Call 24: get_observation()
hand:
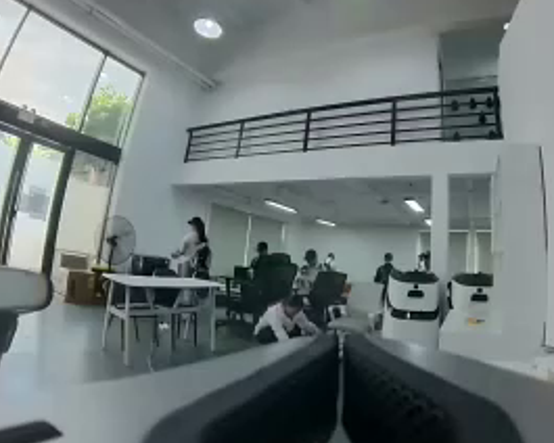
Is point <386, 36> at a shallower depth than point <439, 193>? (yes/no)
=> No
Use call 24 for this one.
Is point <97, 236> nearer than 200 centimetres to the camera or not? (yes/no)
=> No
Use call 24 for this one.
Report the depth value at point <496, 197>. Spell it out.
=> Two hundred seven centimetres
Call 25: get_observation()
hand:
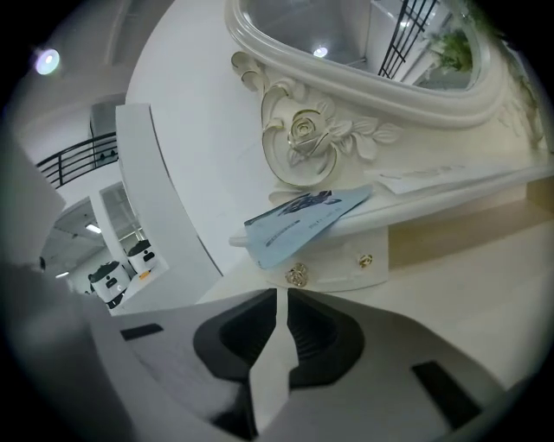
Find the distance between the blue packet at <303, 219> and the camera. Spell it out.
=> Eleven centimetres
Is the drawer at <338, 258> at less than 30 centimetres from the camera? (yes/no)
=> Yes
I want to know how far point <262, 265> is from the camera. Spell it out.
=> Eight centimetres
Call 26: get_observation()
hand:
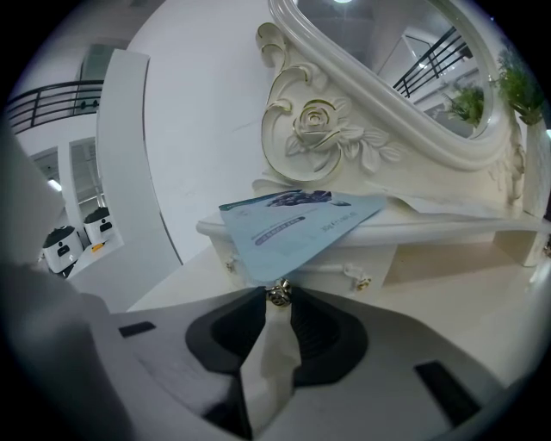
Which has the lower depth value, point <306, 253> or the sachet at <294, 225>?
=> Point <306, 253>
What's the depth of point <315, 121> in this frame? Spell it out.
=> Thirteen centimetres
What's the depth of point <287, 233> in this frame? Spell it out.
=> Seven centimetres
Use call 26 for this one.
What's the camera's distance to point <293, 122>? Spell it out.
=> Fifteen centimetres
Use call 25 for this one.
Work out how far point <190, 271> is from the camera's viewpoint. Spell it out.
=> Sixty-seven centimetres
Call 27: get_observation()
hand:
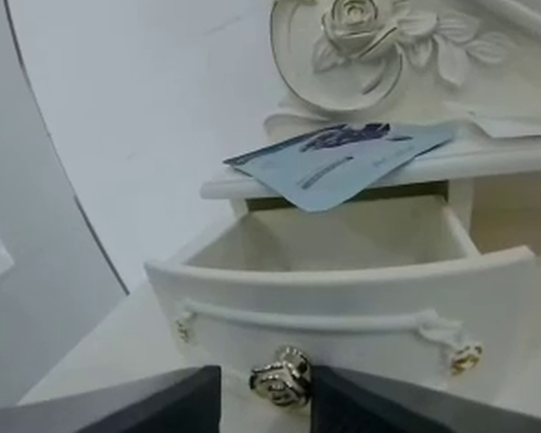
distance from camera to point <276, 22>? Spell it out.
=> Twenty-three centimetres
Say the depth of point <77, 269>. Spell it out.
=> Seventy centimetres
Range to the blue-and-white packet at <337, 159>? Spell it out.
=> Fifteen centimetres
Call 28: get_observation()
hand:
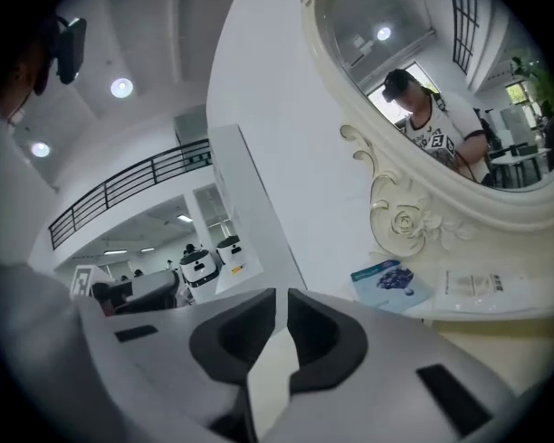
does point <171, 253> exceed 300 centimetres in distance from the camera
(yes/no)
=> Yes
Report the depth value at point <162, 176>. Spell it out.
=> Two hundred sixty-four centimetres
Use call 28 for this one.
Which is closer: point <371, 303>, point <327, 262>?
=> Point <371, 303>
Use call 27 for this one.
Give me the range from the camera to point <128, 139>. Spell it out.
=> Fifty-one centimetres
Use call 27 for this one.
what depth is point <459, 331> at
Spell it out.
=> Nine centimetres
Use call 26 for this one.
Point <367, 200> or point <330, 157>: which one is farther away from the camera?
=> Point <330, 157>
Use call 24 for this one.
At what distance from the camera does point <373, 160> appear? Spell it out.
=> Four hundred thirty-one centimetres
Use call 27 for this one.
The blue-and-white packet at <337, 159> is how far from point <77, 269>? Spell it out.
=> Eighty-four centimetres
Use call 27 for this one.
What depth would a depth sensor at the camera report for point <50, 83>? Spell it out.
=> Fifty-four centimetres
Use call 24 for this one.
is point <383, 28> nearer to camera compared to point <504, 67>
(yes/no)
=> No
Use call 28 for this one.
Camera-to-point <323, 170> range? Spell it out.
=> Forty-five centimetres
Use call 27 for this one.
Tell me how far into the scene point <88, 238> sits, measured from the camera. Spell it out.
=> Seventy-four centimetres
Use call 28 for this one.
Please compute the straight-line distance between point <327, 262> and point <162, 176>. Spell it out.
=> Three hundred eighty-two centimetres
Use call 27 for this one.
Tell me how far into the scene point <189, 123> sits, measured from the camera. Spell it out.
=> Forty-three centimetres
